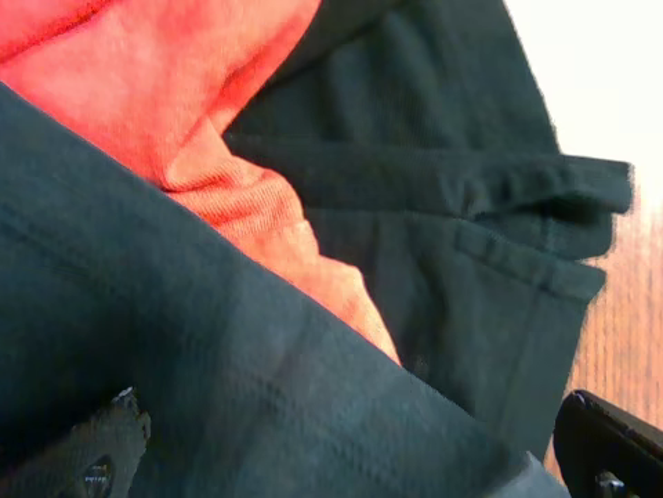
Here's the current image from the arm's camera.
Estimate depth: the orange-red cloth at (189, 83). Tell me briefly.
Somewhere near 9.8 cm.
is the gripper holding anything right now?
it's hard to tell, but there's dark fabric right between its fingers.
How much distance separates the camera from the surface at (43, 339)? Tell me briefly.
I'd say 9.6 cm.
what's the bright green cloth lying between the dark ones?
it's orange-red, not green
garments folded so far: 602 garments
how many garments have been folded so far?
602 garments have been folded so far.
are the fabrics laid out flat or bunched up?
they're bunched up and wrinkled, with some folds.
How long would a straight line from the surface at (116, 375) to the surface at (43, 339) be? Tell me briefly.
Roughly 1.6 cm in a straight line.
